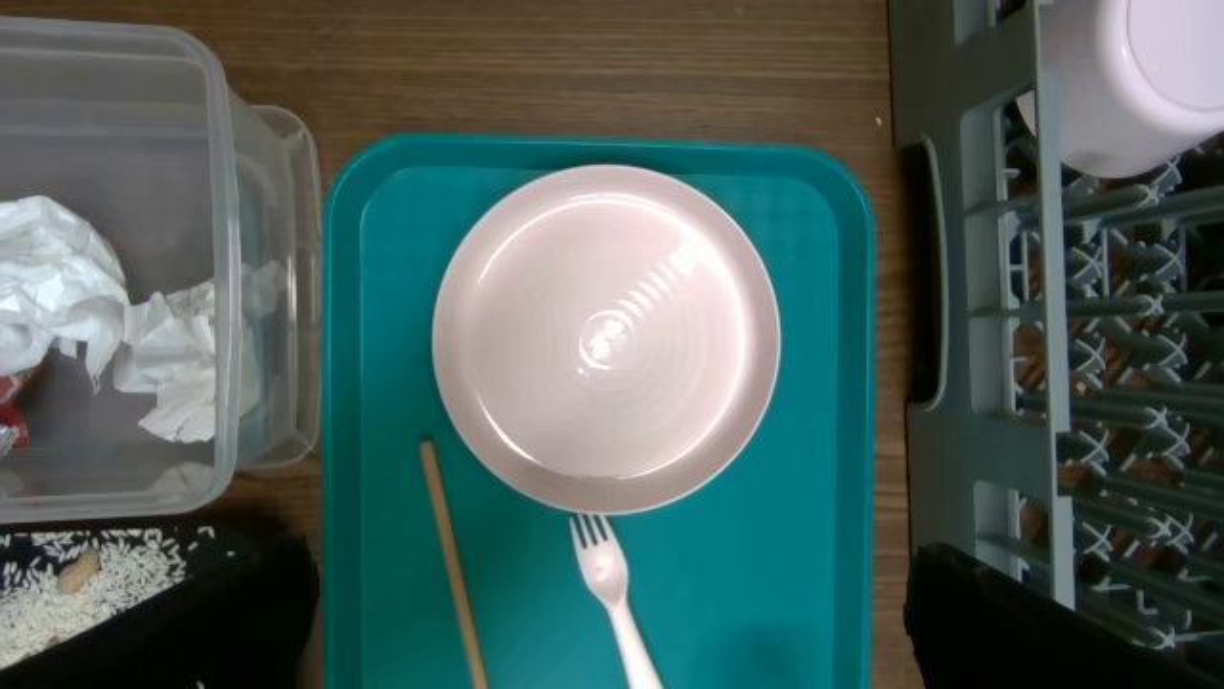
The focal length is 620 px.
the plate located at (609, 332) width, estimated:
19 cm.
